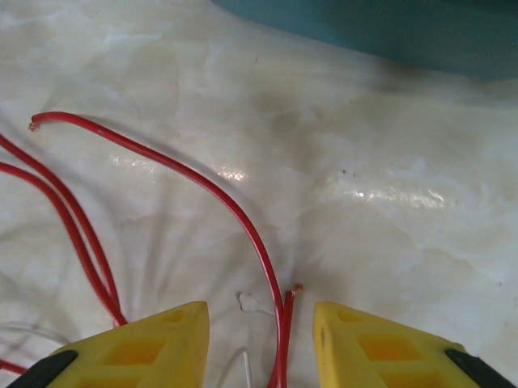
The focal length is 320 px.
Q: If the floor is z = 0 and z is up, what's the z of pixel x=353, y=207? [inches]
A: 0.0
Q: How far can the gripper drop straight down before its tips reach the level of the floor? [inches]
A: 1.0
